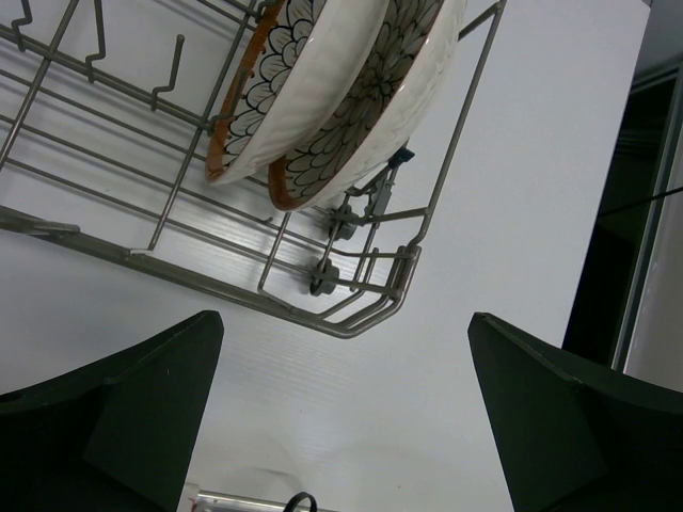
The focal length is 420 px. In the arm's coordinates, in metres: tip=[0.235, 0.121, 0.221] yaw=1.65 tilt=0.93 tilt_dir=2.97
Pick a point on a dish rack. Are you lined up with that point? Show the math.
Dish rack: pixel (231, 245)
Where the gripper would land if lowered vertically: (289, 305)
Gap right in the picture ≈ -0.025 m
Gap up in the picture ≈ 0.043 m
Picture right, in the arm's axes = (cos(yaw), sin(yaw)) = (cos(1.65), sin(1.65)) = (-0.079, 0.997)
Picture up, in the arm's axes = (-sin(yaw), cos(yaw)) = (-0.997, -0.079)
Move = gap right · picture right + gap up · picture up = -0.025 · (-0.079, 0.997) + 0.043 · (-0.997, -0.079) = (-0.041, -0.028) m
New position = tip + move = (0.235, 0.121) + (-0.041, -0.028) = (0.194, 0.093) m
Length of the move = √((-0.041)² + (-0.028)²) = 0.050 m
Lined up (within 0.02 m)? 0.050 ≥ 0.02, so no
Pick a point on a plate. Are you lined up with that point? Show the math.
Plate: pixel (310, 47)
Where the gripper would land if lowered vertically: (289, 305)
Gap right in the picture ≈ -0.006 m (measured parallel to the ground, though from here the point appears right of the landing spot)
Gap up in the picture ≈ 0.109 m
Picture right, in the arm's axes = (cos(yaw), sin(yaw)) = (cos(1.65), sin(1.65)) = (-0.079, 0.997)
Picture up, in the arm's axes = (-sin(yaw), cos(yaw)) = (-0.997, -0.079)
Move = gap right · picture right + gap up · picture up = -0.006 · (-0.079, 0.997) + 0.109 · (-0.997, -0.079) = (-0.108, -0.015) m
New position = tip + move = (0.235, 0.121) + (-0.108, -0.015) = (0.127, 0.106) m
Length of the move = √((-0.108)² + (-0.015)²) = 0.109 m
Lined up (within 0.02 m)? 0.109 ≥ 0.02, so no
